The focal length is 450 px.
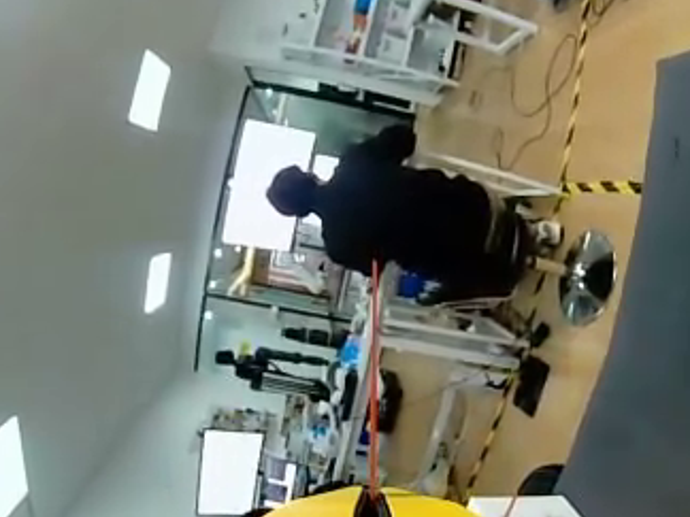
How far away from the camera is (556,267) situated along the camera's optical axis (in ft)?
5.078

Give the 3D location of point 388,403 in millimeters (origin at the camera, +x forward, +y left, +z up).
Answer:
(3823, -380, -1279)

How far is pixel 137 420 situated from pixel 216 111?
3.578 m

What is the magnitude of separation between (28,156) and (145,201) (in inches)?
70.27

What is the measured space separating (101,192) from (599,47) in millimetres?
3209

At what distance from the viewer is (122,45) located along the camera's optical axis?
2.558 meters

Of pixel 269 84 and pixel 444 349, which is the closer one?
pixel 444 349

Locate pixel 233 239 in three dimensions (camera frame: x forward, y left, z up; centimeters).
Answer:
(214.2, 54.4, 9.8)

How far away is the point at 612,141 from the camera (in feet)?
5.018

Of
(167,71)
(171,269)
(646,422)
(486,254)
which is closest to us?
(646,422)

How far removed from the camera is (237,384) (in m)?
5.837

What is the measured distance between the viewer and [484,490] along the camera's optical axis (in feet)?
6.306

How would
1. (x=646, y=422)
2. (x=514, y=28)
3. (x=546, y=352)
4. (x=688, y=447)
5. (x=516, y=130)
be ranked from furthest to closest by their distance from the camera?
1. (x=514, y=28)
2. (x=516, y=130)
3. (x=546, y=352)
4. (x=646, y=422)
5. (x=688, y=447)

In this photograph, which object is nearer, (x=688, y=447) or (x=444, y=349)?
(x=688, y=447)

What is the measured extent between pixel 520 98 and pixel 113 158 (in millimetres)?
2823

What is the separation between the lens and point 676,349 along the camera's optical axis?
0.932ft

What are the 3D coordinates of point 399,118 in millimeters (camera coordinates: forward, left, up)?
(5705, -694, 1863)

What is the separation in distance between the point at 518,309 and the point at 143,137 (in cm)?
309.4

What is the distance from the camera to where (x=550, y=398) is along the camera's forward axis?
1625 millimetres

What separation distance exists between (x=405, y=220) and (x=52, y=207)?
7.103 feet

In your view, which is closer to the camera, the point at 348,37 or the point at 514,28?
the point at 514,28

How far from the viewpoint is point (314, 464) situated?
2198 mm

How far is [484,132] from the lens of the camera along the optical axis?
120.32 inches
